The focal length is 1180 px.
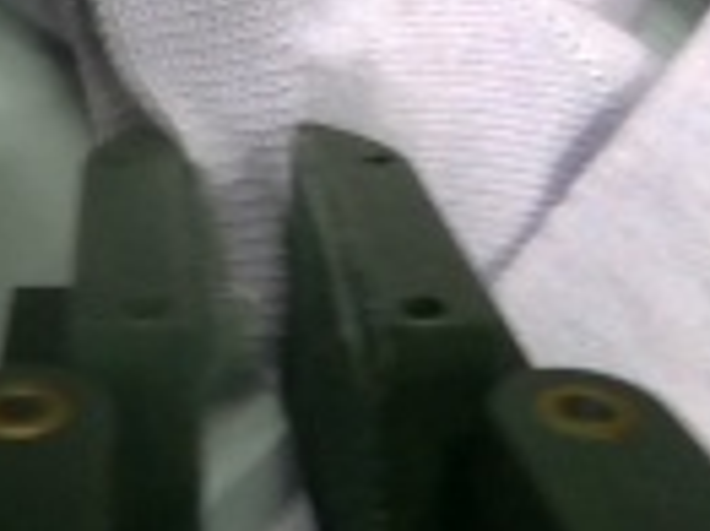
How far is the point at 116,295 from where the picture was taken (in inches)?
2.90

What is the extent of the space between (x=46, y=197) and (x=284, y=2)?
0.04 meters

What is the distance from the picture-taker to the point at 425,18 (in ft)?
0.30

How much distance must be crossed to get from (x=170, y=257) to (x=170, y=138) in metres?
0.01

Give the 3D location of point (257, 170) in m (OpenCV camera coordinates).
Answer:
(-0.008, -0.007, 0.089)

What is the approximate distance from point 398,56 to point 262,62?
1.0cm

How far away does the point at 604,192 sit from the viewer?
0.10 metres

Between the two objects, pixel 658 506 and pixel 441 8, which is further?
pixel 441 8

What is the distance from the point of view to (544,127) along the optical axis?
0.312ft

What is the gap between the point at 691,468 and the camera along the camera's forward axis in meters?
0.07

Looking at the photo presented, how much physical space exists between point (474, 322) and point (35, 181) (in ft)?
0.17

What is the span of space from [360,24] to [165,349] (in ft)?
0.10

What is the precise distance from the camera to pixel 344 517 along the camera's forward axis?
0.266ft

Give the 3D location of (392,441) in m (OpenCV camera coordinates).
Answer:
(0.002, 0.010, 0.074)

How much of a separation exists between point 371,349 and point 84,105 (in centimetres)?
5.2

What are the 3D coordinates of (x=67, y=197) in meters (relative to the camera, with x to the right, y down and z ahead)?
(-0.028, -0.006, 0.110)

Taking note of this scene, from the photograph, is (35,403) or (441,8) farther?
(441,8)

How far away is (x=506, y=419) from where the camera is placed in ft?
0.23

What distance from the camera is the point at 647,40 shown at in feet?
0.36

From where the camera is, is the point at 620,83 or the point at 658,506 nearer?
the point at 658,506

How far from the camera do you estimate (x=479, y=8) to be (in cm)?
9.4
